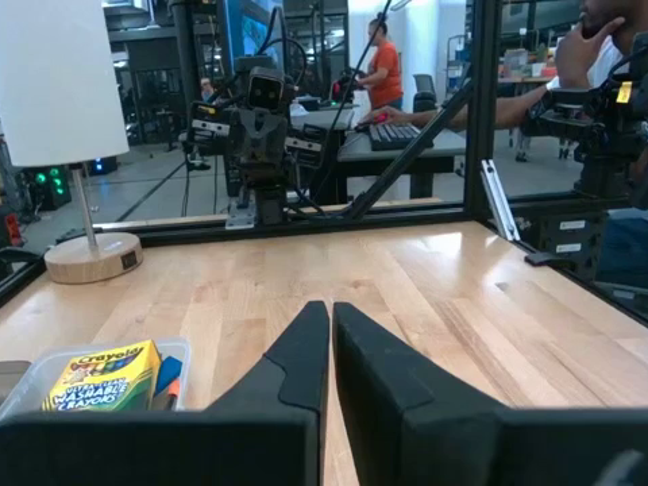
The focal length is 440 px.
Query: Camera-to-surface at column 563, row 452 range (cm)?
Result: Approx. 3.7 centimeters.
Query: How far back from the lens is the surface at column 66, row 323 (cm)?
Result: Approx. 49.3 centimeters.
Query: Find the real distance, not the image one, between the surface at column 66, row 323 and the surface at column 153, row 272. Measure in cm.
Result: Approx. 15.6 centimeters.
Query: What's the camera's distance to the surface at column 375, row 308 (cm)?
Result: Approx. 50.4 centimeters.
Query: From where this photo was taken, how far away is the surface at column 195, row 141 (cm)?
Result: Approx. 56.6 centimeters.
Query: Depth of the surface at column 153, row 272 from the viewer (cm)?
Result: Approx. 63.1 centimeters.
